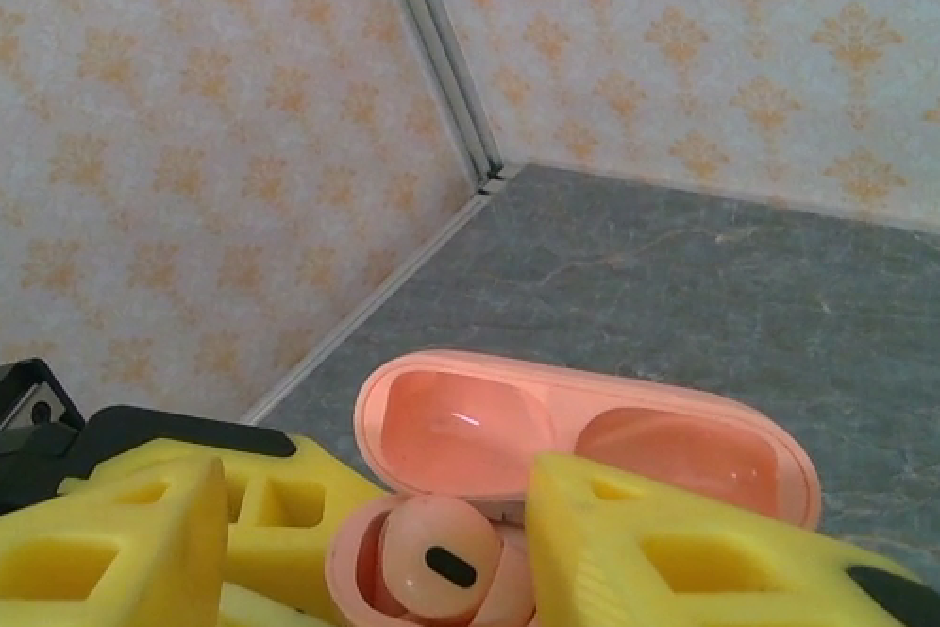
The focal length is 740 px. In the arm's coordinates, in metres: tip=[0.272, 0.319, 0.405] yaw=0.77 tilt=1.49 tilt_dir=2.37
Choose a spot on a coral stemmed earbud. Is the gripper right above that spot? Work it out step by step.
Coral stemmed earbud: pixel (438, 558)
Spot straight below the gripper: (415, 546)
Gap right in the picture: about 0.003 m
Gap up in the picture: about -0.003 m
Picture right, in the arm's axes = (cos(yaw), sin(yaw)) = (cos(0.77), sin(0.77)) = (0.718, 0.696)
Picture up, in the arm's axes = (-sin(yaw), cos(yaw)) = (-0.696, 0.718)
Move = gap right * picture right + gap up * picture up = 0.003 * (0.718, 0.696) + (-0.003) * (-0.696, 0.718) = (0.004, 0.000) m
Goal = tip + move = (0.272, 0.319) + (0.004, 0.000) = (0.276, 0.319) m
Length of the move = sqrt(0.004^2 + 0.000^2) = 0.004 m
Lined up (within 0.02 m)? 0.004 < 0.02, so yes
